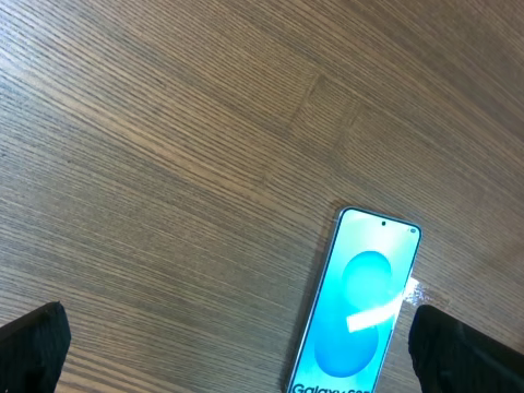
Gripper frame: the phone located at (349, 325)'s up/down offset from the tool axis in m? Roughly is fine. A correction of 0.12 meters down.
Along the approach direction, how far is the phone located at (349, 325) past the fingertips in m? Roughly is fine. The phone located at (349, 325): 0.11 meters.
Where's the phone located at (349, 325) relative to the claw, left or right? Right for the phone located at (349, 325).
